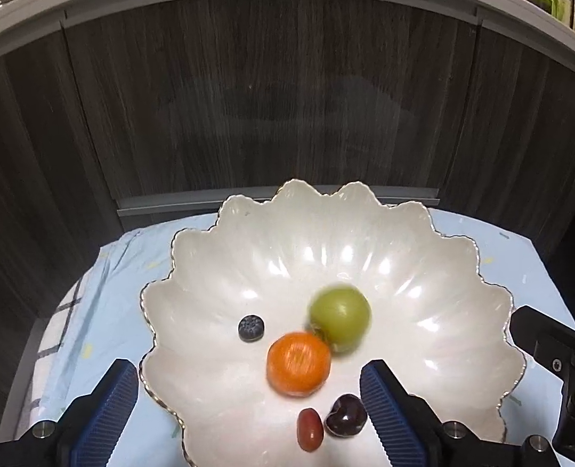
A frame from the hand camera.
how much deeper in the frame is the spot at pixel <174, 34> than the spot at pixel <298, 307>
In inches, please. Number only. 2.8
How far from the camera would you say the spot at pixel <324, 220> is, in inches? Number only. 12.4
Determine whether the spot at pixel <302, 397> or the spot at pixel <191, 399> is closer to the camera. spot at pixel <191, 399>
